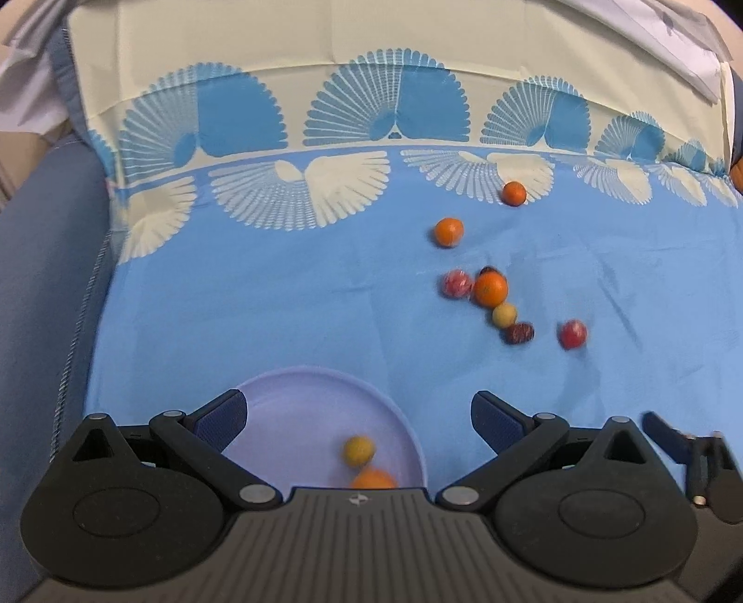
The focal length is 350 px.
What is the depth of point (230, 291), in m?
0.378
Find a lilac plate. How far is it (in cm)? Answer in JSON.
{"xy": [303, 411], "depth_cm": 29.1}
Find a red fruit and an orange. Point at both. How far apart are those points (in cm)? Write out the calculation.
Red fruit: at (574, 333), depth ≈ 31.8 cm
Orange: at (491, 285), depth ≈ 34.4 cm
Offset across the image ≈ 10.3 cm
Depth offset = 34.4 - 31.8 = 2.6 cm
Total distance = √(offset across the image² + depth offset²) = √(10.3² + 2.6²) = 10.6 cm
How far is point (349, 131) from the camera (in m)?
0.480
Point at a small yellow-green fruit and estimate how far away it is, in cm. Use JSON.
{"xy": [504, 315], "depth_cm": 33.6}
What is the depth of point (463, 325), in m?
0.349
